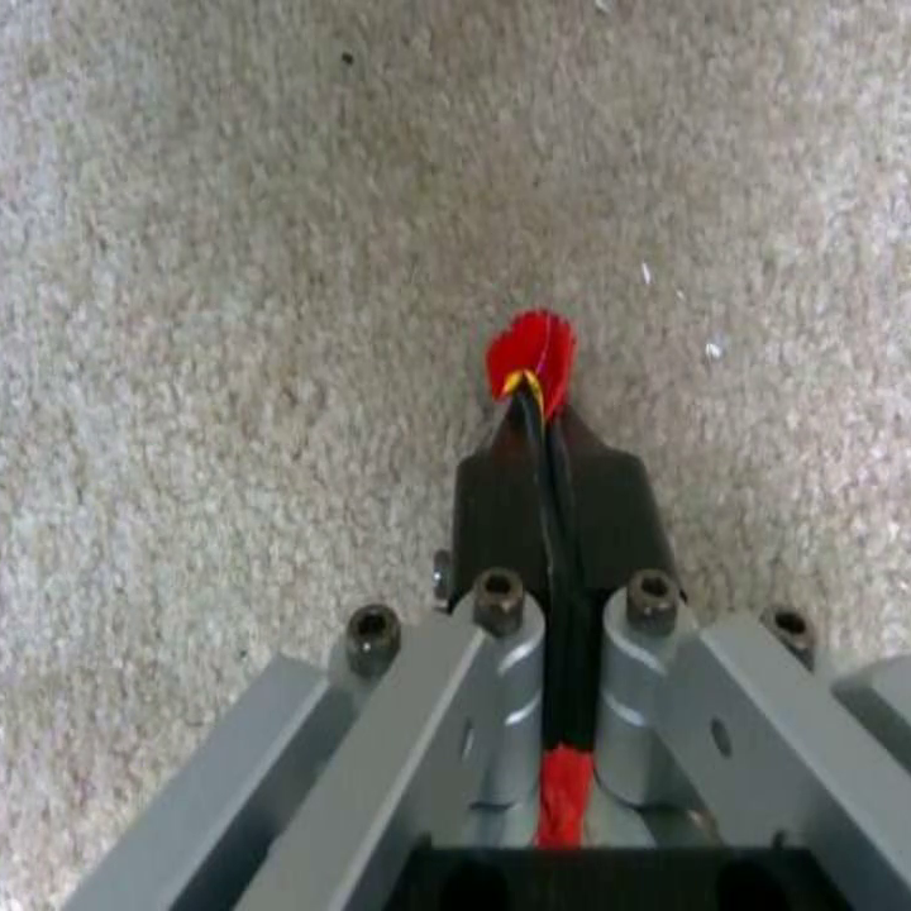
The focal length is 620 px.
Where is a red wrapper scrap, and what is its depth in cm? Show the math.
Location: (532, 358)
Endpoints: (489, 343), (569, 374)
Size in pixels = √((569 - 489)² + (374 - 343)²) = 86 px
Real size ≈ 1.7 cm
Distance = focal length · real size / size in pixels = 620 · 1.7 / 86 = 12.3 cm
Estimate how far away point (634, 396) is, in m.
0.129
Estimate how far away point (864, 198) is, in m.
0.127
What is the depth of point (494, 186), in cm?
13.4
